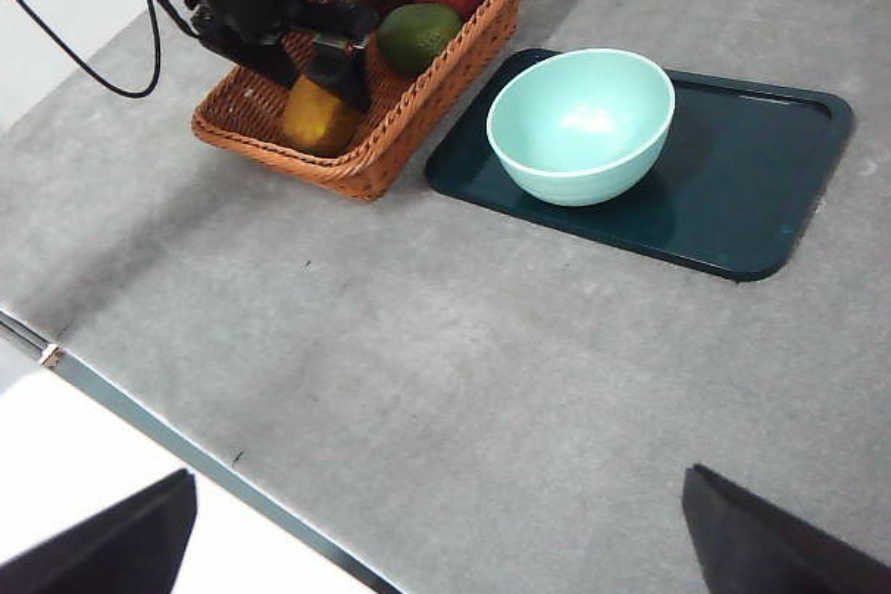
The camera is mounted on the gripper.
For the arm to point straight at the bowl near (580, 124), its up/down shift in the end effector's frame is 0.036 m up.
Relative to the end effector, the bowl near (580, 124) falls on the right.
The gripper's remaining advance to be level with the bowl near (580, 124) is 0.399 m.
